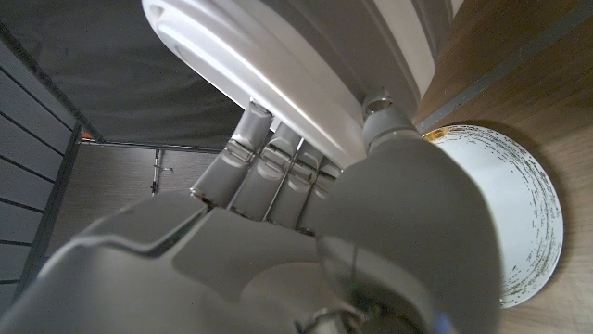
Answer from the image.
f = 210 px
From the camera, how far is the paper plate @ x=520, y=213?
Answer: 26.1 cm
What is the distance between the camera and point x=359, y=82?
Answer: 10.8 cm
I'd like the distance from the camera to point x=157, y=79.
Answer: 54.9 cm
The paper plate @ x=520, y=213 from point x=335, y=87, distance?
Answer: 31.9 cm
What distance is point x=335, y=87 from the camera at?
Answer: 10.1 cm
Next, the distance between point x=487, y=166 and point x=112, y=137.
Answer: 103.5 cm
Point x=487, y=166 vs point x=112, y=137: is the first one nearer the camera?
Answer: yep
how far is it point x=157, y=79 to point x=359, y=82
Answer: 63.2 cm
